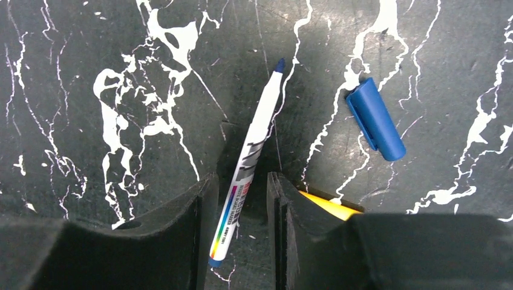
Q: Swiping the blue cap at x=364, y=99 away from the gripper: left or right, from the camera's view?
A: Right.
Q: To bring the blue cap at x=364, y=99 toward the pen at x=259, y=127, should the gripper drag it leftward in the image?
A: Yes.
